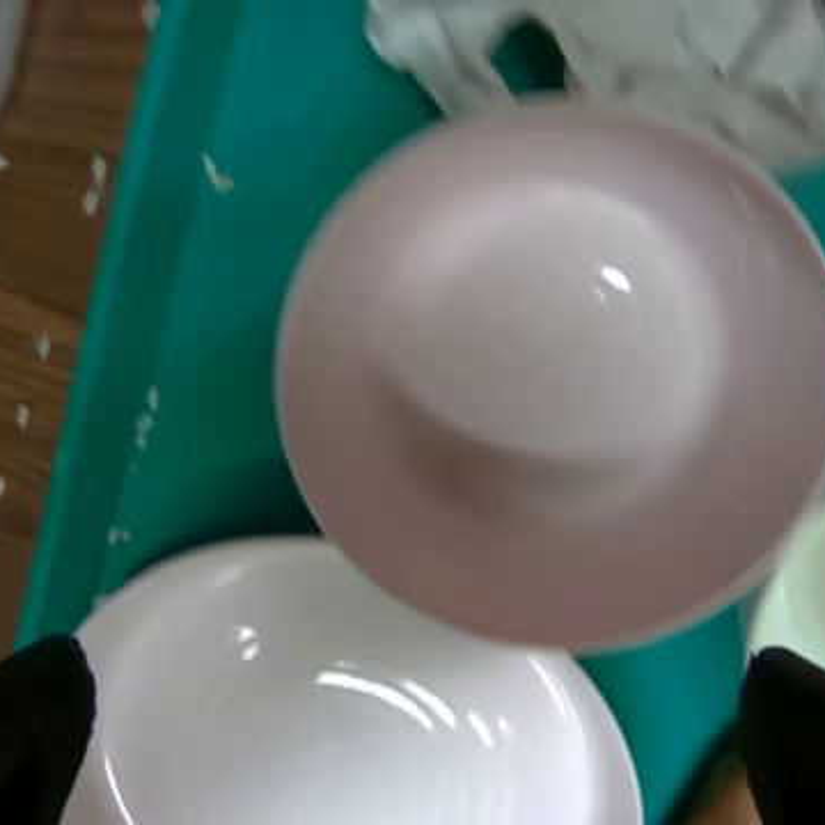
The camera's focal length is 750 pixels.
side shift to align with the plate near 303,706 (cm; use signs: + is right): -4
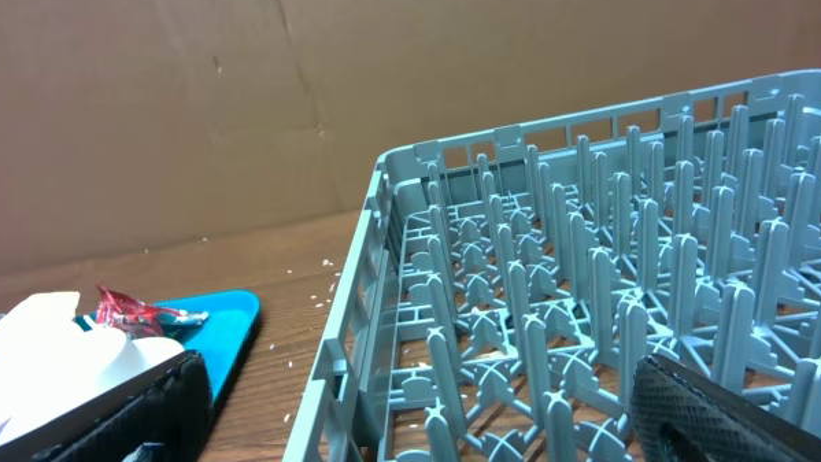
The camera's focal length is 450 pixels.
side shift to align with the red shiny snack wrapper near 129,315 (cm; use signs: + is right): -28
